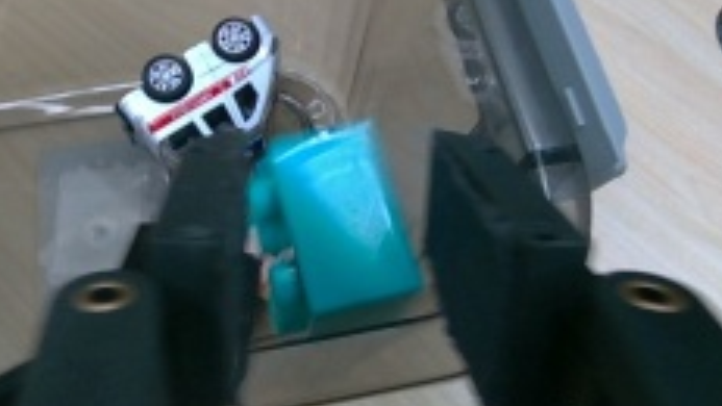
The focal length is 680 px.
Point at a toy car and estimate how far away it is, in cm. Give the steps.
Pixel: (198, 85)
Edge pixels: (116, 104), (273, 80)
Size in the image = √((273 − 116)² + (104 − 80)²) = 159 px
True size ≈ 5.5 cm
Distance = focal length × true size / size in the image = 680 × 5.5 / 159 = 23.5 cm
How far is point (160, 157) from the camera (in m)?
0.239
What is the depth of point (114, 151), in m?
0.270
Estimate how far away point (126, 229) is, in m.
0.255
